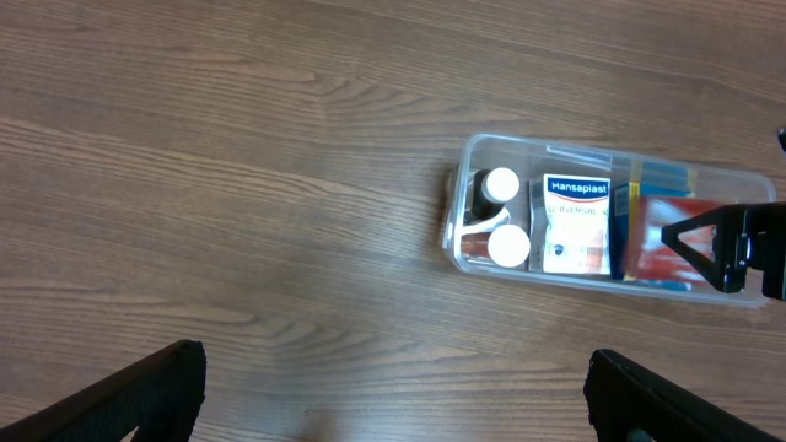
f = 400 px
Input: What side-to-side motion aligns the claw with the container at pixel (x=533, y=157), in cm? Roughly is fine. Say it as you would aloud.
Output: fifteen centimetres to the right
Input: How far in the gripper's pointing direction does the container lie beyond the fingertips, in cm? Roughly is fine. Say it as you would aloud.
Output: thirty-three centimetres
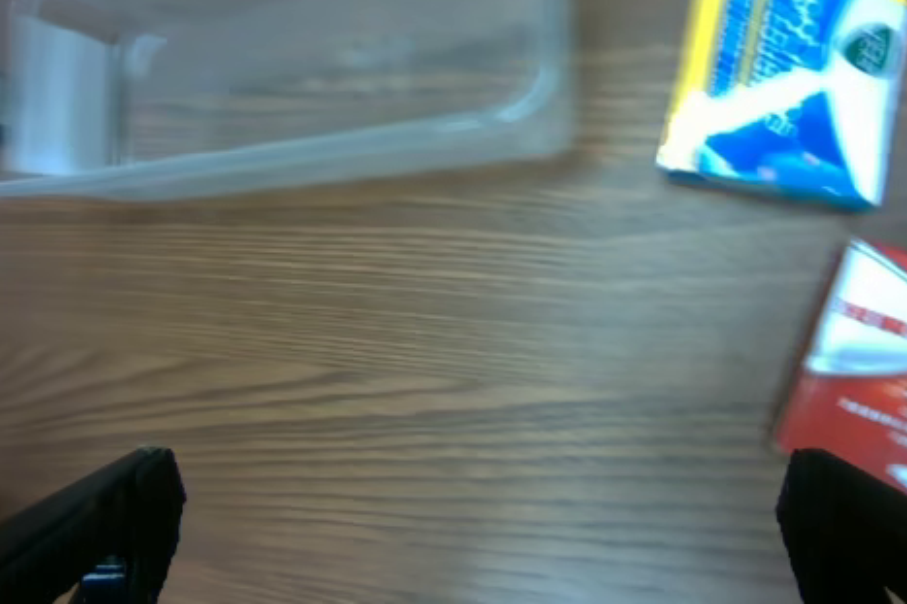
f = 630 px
Input: What side-to-side motion aligns the claw with the container at pixel (x=237, y=47), in cm? Roughly is fine. Say it as you would aloud.
Output: fifteen centimetres to the left
Input: How far in the gripper's pointing direction does the container at pixel (x=237, y=47) lie beyond the fingertips, in cm? Roughly is fine. Say it as you would aloud.
Output: thirty-three centimetres
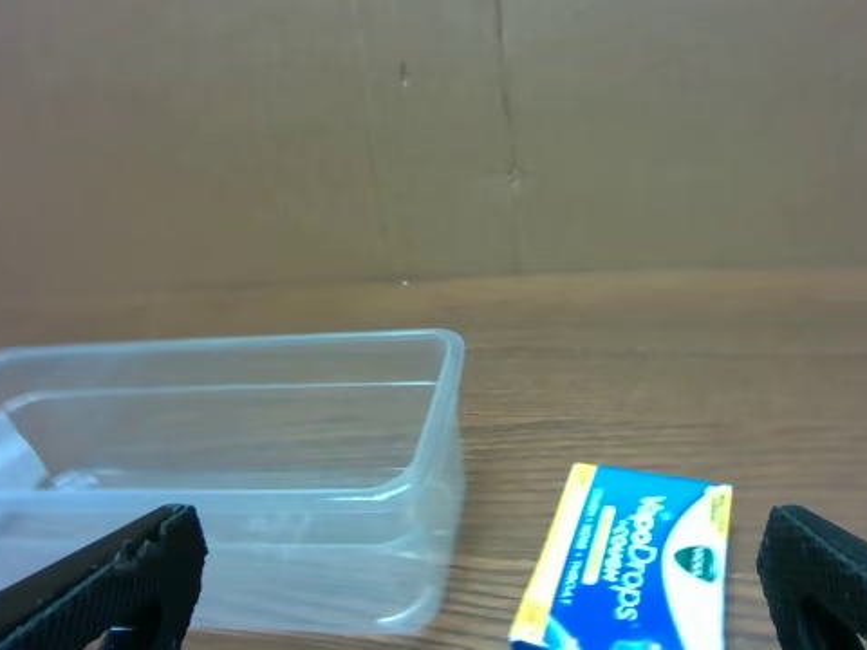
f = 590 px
Input: What side-to-side motion aligns the claw with the container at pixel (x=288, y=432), in cm? Roughly is fine. Say it as you would aloud.
Output: twelve centimetres to the left
Input: How far in the gripper's pointing direction does the container lie beyond the fingertips, in cm? Roughly is fine. Say it as you would aloud.
Output: twenty-five centimetres
